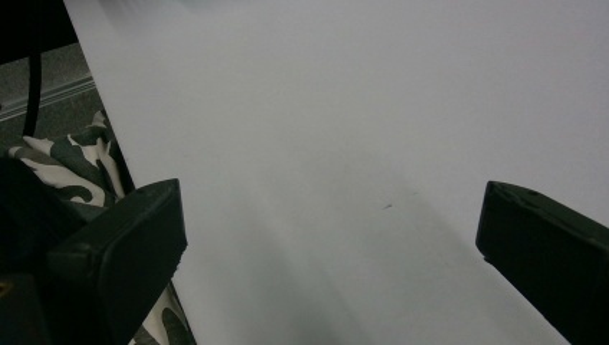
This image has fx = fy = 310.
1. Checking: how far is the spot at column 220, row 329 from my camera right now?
14.7 centimeters
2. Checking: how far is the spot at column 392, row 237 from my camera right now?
16.9 centimeters
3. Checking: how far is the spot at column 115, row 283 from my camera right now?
6.0 centimeters
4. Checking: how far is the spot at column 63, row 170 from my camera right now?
27.7 centimeters
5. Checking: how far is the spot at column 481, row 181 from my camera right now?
18.7 centimeters
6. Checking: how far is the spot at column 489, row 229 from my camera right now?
9.1 centimeters
